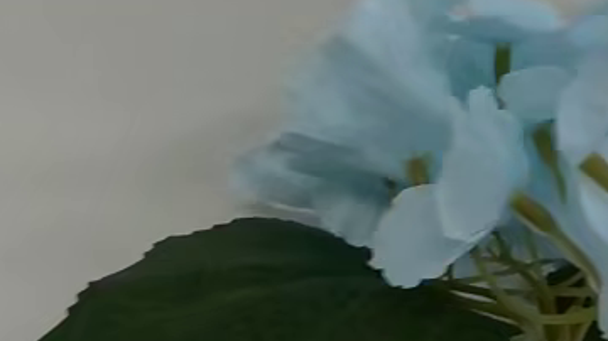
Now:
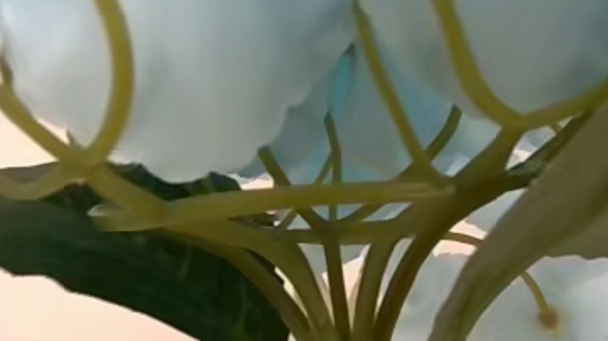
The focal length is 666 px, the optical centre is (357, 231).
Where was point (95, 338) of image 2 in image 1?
out of view
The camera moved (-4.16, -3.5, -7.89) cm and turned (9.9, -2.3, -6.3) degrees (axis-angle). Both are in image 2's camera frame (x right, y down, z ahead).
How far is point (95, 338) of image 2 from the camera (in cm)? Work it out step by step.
Match in image 1: out of view, so can't triangulate
Depth by eye ≈ 25.5 cm
